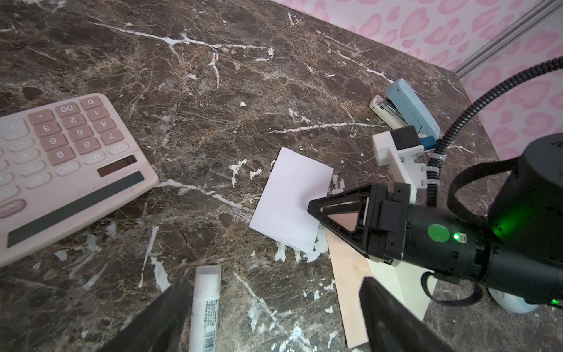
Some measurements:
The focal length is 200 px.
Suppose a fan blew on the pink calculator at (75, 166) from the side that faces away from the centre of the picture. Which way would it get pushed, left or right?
Right.
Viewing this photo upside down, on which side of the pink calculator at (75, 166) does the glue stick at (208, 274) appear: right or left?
Left.
